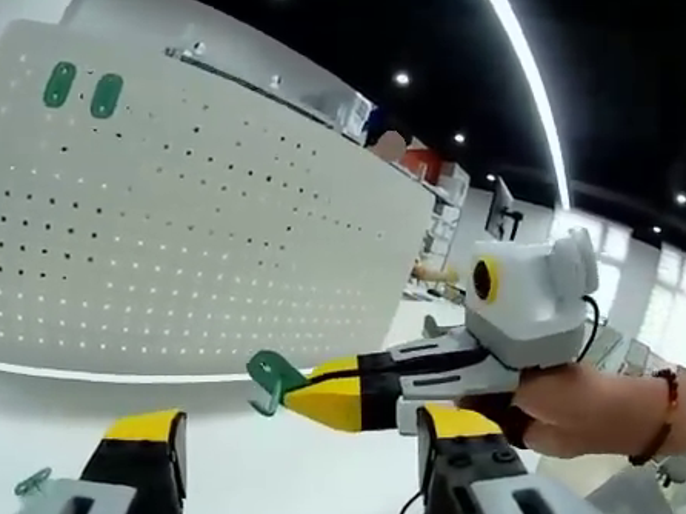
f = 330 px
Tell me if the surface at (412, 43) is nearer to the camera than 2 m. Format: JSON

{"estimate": false}

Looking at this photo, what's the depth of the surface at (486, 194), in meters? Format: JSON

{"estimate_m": 5.4}

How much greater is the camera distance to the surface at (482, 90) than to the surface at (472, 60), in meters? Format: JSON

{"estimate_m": 0.4}

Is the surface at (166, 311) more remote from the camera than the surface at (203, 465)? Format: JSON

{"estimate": true}

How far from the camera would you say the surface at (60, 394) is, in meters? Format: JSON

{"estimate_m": 0.2}

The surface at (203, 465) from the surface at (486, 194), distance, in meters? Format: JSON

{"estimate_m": 6.0}

